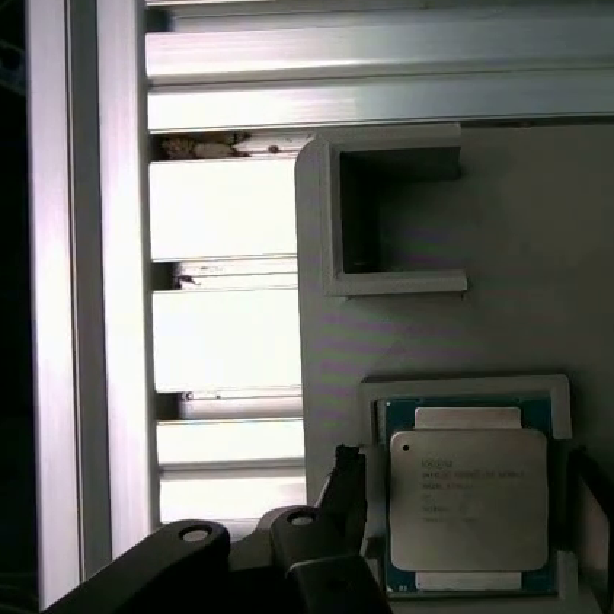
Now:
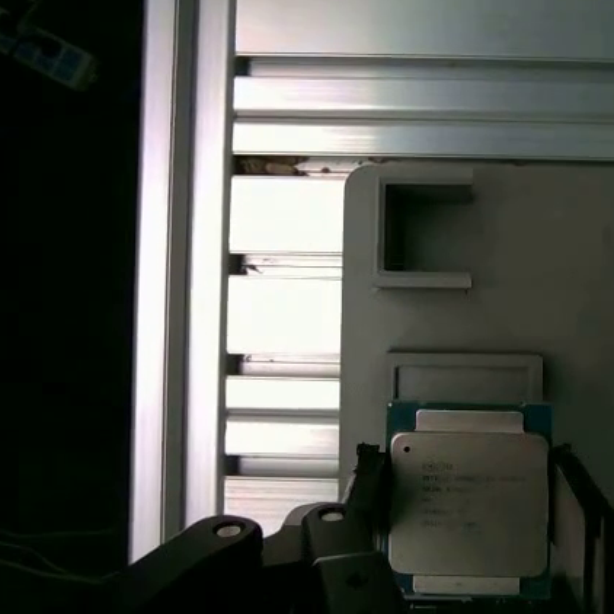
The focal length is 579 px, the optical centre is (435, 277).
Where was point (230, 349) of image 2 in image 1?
[160, 386]
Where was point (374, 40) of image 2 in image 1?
out of view
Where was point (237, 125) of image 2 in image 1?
[154, 96]
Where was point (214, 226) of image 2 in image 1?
[131, 226]
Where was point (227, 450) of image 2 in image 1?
[163, 517]
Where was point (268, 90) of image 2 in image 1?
[191, 49]
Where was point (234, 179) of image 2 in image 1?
[153, 165]
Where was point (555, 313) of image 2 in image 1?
[579, 317]
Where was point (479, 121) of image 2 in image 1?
[466, 73]
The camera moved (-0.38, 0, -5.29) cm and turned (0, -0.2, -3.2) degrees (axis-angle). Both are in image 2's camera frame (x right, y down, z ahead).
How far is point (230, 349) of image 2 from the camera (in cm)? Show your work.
In image 1: (160, 386)
Lens distortion: small
With the camera's turn undone = (160, 386) rotated by (0, 0.2, 3.2) degrees = (157, 370)
Shift in x = 157 - 230 = -73 px
Pixels from centre = 157 - 435 = -278 px
Depth = (focal length × move right - pixels from centre × move ahead) / shift = (579 × (-0.38) - (-278) × (-5.29)) / (-73) = (-220.02 - 1470.62) / (-73) = -1690.64 / (-73) = 23.2 cm
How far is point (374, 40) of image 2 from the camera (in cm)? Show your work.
In image 1: out of view, so can't triangulate
Depth by eye ≈ 23.0 cm
